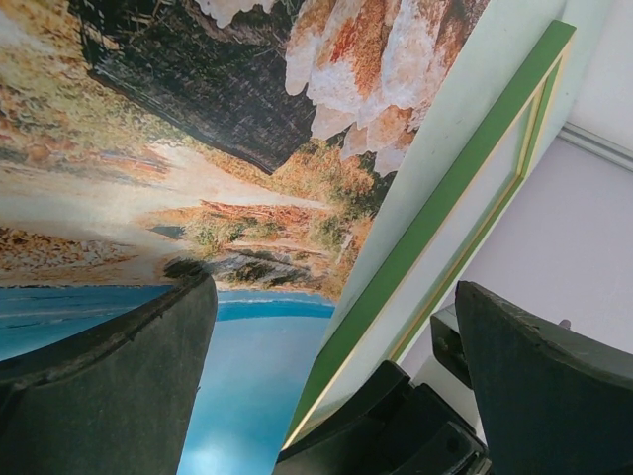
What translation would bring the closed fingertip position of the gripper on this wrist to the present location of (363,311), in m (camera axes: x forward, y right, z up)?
(0.184, 0.032, -0.040)

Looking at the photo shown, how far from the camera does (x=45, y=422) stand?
6.6 cm

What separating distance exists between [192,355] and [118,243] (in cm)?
4.1

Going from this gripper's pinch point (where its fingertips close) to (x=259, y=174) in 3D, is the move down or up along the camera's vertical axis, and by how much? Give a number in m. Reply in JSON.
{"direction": "up", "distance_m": 0.040}

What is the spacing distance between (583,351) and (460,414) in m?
0.199

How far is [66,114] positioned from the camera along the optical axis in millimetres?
87

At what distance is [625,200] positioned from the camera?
31.49 inches

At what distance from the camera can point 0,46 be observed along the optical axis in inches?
2.85

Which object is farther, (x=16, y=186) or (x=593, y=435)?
(x=16, y=186)

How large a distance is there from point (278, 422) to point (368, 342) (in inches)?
9.24

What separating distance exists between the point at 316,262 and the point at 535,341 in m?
0.145

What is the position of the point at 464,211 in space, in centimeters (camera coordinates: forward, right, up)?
(47.7, 16.9, 3.0)

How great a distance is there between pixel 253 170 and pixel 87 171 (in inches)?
2.14

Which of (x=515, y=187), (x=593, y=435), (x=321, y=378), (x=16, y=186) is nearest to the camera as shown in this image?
(x=593, y=435)

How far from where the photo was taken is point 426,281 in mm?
538

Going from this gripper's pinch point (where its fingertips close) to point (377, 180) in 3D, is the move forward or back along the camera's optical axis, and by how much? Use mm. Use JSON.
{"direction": "forward", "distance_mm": 77}

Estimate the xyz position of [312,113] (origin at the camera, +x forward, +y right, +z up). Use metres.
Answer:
(0.148, -0.001, 0.043)

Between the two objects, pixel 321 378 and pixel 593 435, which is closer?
pixel 593 435

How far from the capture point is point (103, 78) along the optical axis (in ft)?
0.289

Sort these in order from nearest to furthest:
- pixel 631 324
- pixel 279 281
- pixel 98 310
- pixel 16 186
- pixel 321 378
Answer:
1. pixel 16 186
2. pixel 98 310
3. pixel 279 281
4. pixel 321 378
5. pixel 631 324

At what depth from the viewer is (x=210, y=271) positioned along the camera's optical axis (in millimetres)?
155

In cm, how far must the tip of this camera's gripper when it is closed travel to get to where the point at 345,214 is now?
7.6

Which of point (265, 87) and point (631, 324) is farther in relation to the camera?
point (631, 324)

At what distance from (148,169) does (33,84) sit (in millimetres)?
33

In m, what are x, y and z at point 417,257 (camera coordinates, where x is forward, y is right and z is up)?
(0.330, 0.080, -0.016)

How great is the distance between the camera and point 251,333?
8.14 inches

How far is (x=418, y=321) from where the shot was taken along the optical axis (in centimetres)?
65.4
